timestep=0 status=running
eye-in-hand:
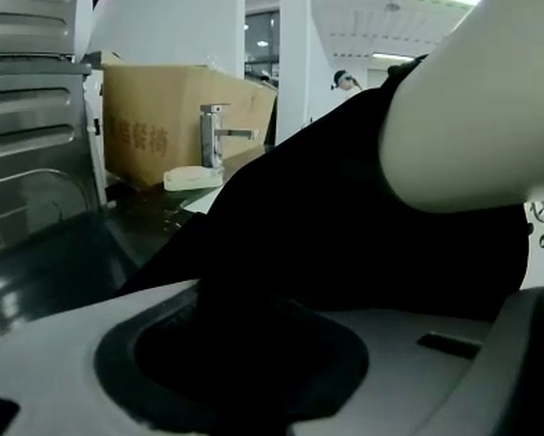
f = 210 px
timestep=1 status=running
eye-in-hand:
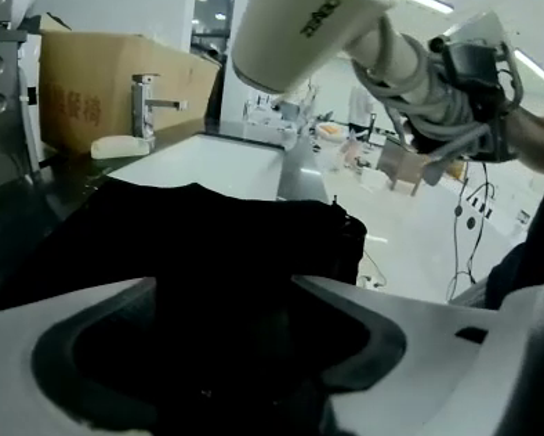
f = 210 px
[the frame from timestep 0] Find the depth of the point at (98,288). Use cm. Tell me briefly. Looks like 16 cm.
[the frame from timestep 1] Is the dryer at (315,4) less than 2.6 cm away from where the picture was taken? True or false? false
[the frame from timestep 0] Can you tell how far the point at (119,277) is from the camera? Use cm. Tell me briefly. 18 cm from the camera.
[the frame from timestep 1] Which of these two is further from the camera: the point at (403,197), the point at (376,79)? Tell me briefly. The farther one is the point at (403,197).
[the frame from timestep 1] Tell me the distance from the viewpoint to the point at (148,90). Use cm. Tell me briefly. Around 38 cm.
